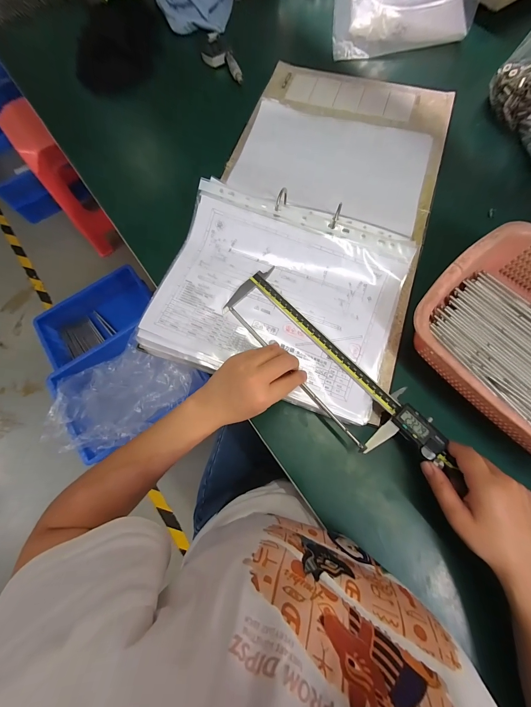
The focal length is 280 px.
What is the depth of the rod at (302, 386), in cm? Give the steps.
Edge pixels: (226, 305), (363, 449)
Actual size ~ 24.4 cm
Size in pixels = sqrt((363 - 226)**2 + (449 - 305)**2) = 199 px
Distance = focal length * actual size / size in pixels = 280 * 24.4 / 199 = 34.3 cm
